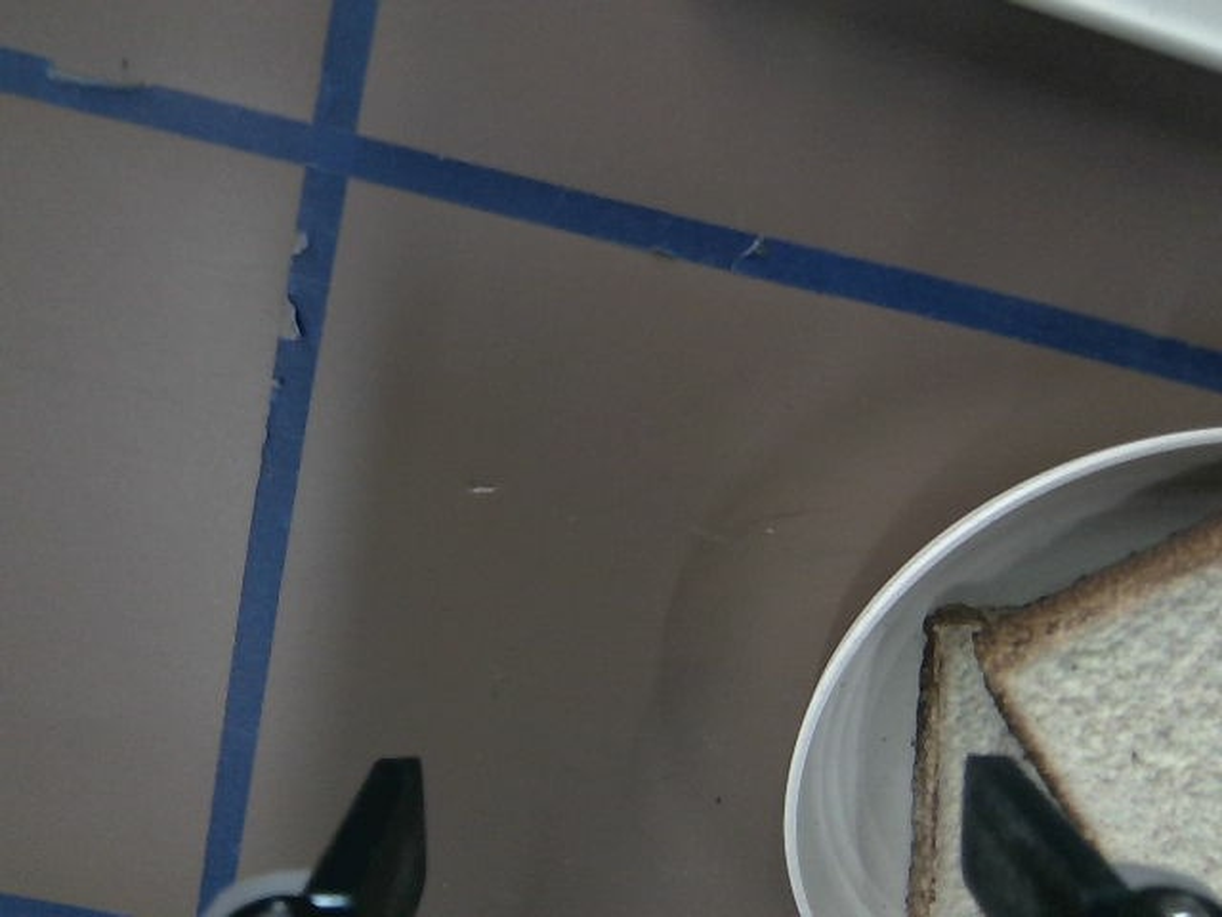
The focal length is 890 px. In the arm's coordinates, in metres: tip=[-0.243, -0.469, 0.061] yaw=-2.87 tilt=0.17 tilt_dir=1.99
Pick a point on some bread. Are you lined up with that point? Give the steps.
Bread: at (1104, 669)
Going straight down, the gripper lands at: (656, 595)
Gap right in the image ~ 0.104 m
Gap up in the image ~ -0.008 m
Image right, in the arm's axes = (cos(yaw), sin(yaw)) = (cos(-2.87), sin(-2.87)) = (-0.963, -0.268)
Image up, in the arm's axes = (-sin(yaw), cos(yaw)) = (0.268, -0.963)
Move = gap right * image right + gap up * image up = 0.104 * (-0.963, -0.268) + (-0.008) * (0.268, -0.963) = (-0.102, -0.020) m
New position = tip + move = (-0.243, -0.469) + (-0.102, -0.020) = (-0.345, -0.489) m
Distance to move = sqrt((-0.102)**2 + (-0.020)**2) = 0.104 m
Lined up (within 0.02 m)? 0.104 >= 0.02, so no
